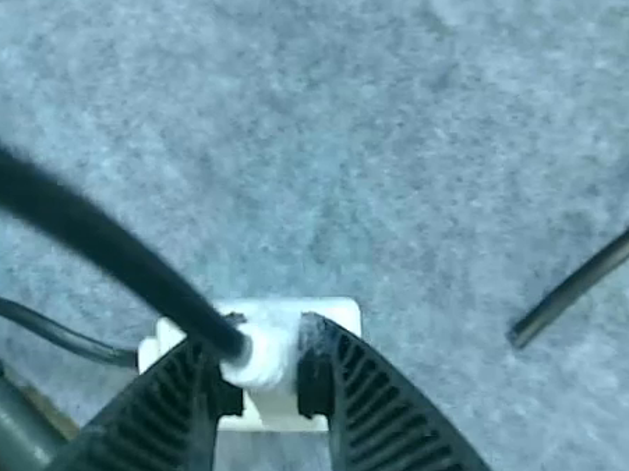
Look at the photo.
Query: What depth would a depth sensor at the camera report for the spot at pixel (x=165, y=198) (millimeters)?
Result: around 218 millimeters
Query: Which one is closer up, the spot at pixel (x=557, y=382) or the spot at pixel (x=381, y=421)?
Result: the spot at pixel (x=381, y=421)
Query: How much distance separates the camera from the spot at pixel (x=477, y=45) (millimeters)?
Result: around 200 millimeters
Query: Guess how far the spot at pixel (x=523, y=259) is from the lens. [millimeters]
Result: around 202 millimeters
